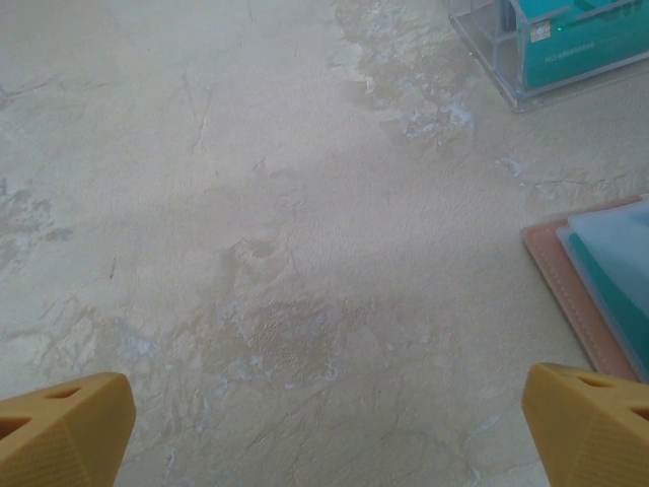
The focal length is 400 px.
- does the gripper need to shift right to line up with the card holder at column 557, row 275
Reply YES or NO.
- YES.
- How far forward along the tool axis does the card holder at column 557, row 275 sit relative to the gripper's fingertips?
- Approximately 0.090 m.
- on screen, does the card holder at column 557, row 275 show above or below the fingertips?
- Above.
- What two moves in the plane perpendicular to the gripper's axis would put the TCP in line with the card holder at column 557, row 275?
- Right 0.110 m / down 0.023 m.
